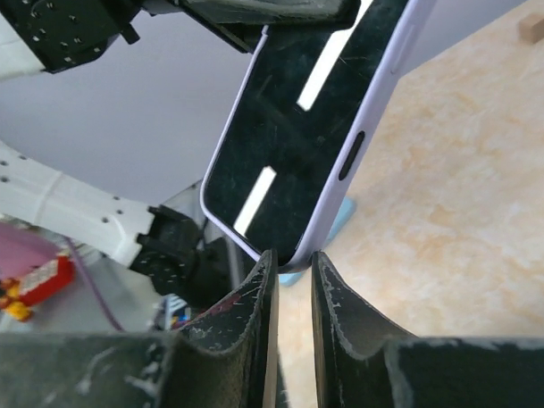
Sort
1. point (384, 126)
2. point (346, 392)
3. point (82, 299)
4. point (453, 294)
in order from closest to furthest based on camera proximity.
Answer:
1. point (346, 392)
2. point (453, 294)
3. point (384, 126)
4. point (82, 299)

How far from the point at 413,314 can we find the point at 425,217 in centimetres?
12.7

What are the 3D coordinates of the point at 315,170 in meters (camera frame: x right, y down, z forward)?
(0.016, -0.012, 0.142)

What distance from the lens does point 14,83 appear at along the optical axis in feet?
2.109

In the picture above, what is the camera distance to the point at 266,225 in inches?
6.05

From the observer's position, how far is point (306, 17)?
0.152 m

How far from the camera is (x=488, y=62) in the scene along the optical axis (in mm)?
575

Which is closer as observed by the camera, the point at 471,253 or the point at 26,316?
the point at 471,253

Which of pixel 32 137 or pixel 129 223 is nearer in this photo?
pixel 129 223

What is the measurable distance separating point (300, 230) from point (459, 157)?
1.390ft

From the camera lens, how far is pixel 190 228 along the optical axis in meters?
0.513

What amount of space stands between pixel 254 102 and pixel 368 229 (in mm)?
356

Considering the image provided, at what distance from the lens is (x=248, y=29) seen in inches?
7.96

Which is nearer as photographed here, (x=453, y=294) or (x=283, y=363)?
(x=453, y=294)

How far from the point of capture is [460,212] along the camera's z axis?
431 mm

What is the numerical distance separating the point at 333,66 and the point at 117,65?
60.1 centimetres

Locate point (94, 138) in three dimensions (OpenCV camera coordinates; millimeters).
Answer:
(-316, -117, 722)

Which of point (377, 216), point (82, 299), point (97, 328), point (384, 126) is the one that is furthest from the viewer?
point (82, 299)

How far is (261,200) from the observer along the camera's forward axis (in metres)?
0.158

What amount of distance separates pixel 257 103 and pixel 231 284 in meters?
0.426

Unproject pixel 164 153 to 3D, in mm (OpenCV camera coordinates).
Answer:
(-203, -97, 762)

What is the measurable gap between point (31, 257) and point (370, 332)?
37.07 inches

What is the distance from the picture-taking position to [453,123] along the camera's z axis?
532 millimetres
